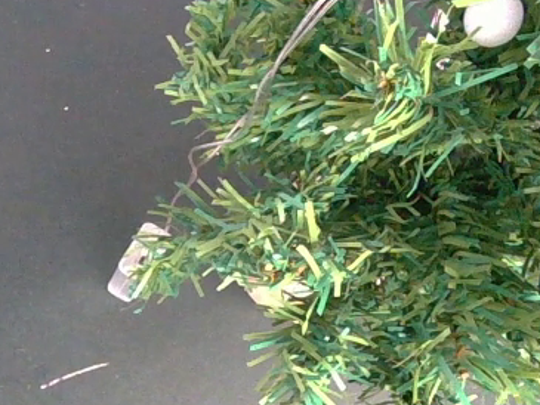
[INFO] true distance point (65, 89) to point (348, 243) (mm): 296
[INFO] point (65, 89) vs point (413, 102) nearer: point (413, 102)
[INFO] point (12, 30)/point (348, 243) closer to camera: point (348, 243)
